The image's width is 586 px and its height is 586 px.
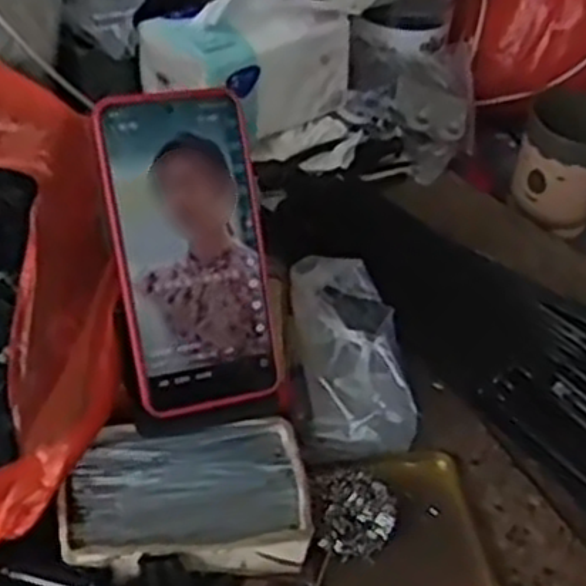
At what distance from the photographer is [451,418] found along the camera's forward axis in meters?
0.605

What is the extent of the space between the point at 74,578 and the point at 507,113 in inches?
25.28

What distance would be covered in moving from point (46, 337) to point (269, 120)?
344 mm

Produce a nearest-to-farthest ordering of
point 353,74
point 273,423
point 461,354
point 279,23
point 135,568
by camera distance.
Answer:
point 135,568 < point 273,423 < point 461,354 < point 279,23 < point 353,74

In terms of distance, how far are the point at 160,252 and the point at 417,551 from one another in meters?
0.221

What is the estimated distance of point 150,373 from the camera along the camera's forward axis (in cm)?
51.0

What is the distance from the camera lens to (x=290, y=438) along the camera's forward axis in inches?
21.60

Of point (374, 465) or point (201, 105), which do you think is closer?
point (201, 105)

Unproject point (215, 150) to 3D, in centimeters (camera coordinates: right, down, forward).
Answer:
(-4.1, -7.5, 51.5)

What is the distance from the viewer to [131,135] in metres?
0.497

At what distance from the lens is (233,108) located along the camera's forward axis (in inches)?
20.25

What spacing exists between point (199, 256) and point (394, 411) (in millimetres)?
144

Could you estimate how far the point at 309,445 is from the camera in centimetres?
57.0

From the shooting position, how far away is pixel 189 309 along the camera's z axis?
51.3 centimetres

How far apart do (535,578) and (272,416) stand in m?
0.177

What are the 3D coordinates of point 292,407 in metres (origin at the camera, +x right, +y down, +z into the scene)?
(0.000, 0.068, 0.564)

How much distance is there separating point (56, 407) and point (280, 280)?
19.7cm

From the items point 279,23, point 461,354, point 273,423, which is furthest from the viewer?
point 279,23

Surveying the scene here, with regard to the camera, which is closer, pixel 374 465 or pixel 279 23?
pixel 374 465

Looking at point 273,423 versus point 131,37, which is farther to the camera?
point 131,37

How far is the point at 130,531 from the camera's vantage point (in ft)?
1.627

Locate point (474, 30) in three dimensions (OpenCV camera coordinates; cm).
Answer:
(17.5, -25.2, 93.1)

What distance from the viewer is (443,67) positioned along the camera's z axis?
85.2cm
